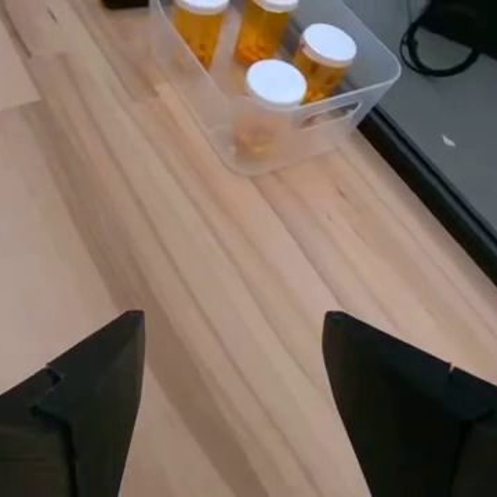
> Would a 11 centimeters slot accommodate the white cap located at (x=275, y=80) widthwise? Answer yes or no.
yes
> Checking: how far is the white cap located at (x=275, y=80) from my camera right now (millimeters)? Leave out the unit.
321
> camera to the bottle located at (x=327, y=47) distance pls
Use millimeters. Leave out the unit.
356
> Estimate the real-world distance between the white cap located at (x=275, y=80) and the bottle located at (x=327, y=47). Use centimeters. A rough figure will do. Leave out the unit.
7
